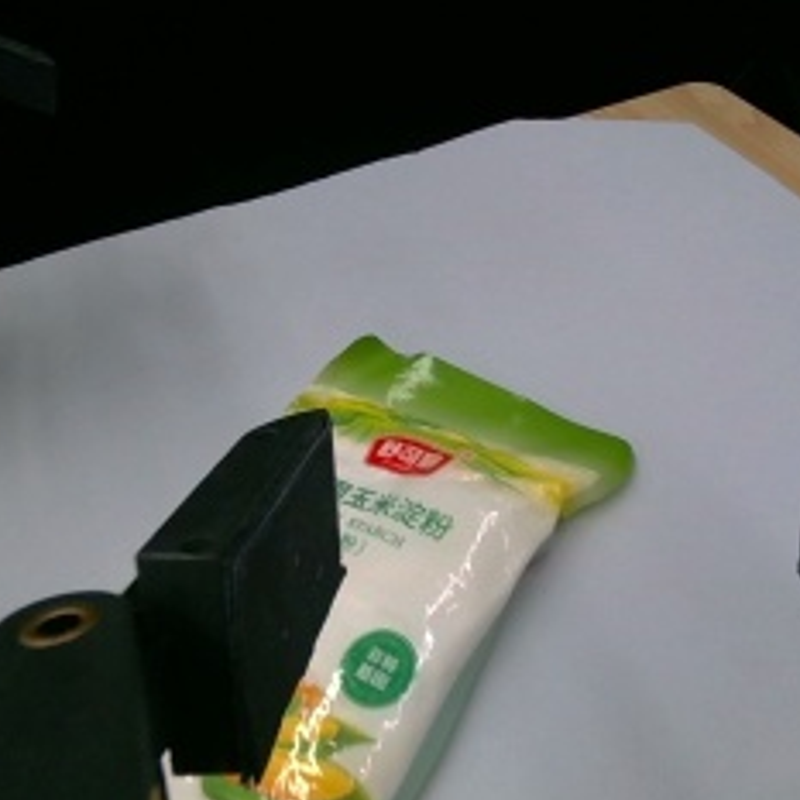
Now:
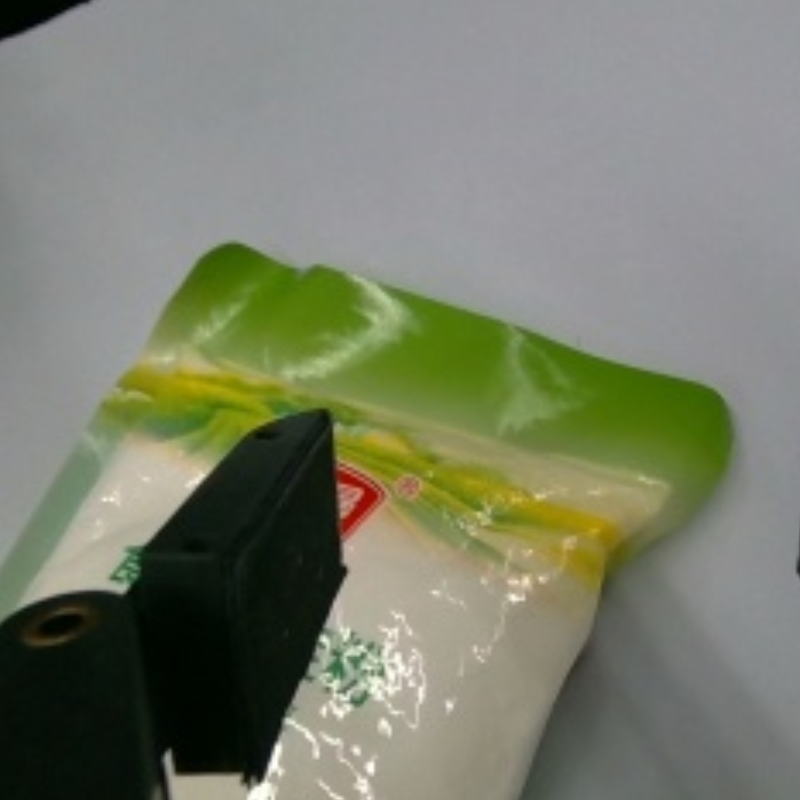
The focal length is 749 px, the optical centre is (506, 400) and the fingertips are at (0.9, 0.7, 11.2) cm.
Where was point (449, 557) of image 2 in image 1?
[488, 485]
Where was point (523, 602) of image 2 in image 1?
[523, 508]
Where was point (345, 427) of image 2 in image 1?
[431, 429]
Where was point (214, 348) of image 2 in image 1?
[353, 388]
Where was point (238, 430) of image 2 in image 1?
[371, 427]
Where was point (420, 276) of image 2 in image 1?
[475, 366]
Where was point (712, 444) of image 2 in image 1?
[623, 462]
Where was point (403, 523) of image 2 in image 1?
[465, 470]
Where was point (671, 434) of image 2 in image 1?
[602, 454]
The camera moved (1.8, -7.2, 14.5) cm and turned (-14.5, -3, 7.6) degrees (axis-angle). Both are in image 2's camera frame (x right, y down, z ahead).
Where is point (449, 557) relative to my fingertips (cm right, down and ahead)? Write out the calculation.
Match in image 1: (488, 485)
Lens distortion: small
Corrected for the turn = (488, 485) rotated by (14.5, 3, -7.6) degrees = (526, 294)
Shift in y = 294 - 557 = -263 px
Pixels from centre = 294 - 400 = -106 px
Depth = (focal length * move down - pixels from centre * move ahead) / shift = (749 * (-7.2) - (-106) * 14.5) / (-263) = (-5392.8 - (-1537)) / (-263) = -3855.8 / (-263) = 14.7 cm
Right of the camera = (x - centre x) * depth / focal length = (449 - 506) * 14.7 / 749 = -1.1 cm
Down from the camera = (y - centre y) * depth / focal length = (557 - 400) * 14.7 / 749 = 3.1 cm
From the fingertips = (right, down, depth) - fingertips = (-1.1, 3.1, 14.7) - (0.9, 0.7, 11.2) = (-2.0, 2.4, 3.5) cm
Between the fingers? no
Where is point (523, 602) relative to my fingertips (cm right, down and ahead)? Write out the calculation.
Match in image 1: (523, 508)
Lens distortion: small
Corrected for the turn = (523, 508) rotated by (14.5, 3, -7.6) degrees = (564, 312)
Shift in y = 312 - 602 = -290 px
Pixels from centre = 312 - 400 = -88 px
Depth = (focal length * move down - pixels from centre * move ahead) / shift = (749 * (-7.2) - (-88) * 14.5) / (-290) = (-5392.8 - (-1276)) / (-290) = -4116.8 / (-290) = 14.2 cm
Right of the camera = (x - centre x) * depth / focal length = (523 - 506) * 14.2 / 749 = 0.3 cm
Down from the camera = (y - centre y) * depth / focal length = (602 - 400) * 14.2 / 749 = 3.8 cm
From the fingertips = (right, down, depth) - fingertips = (0.3, 3.8, 14.2) - (0.9, 0.7, 11.2) = (-0.6, 3.1, 3.0) cm
Between the fingers? no
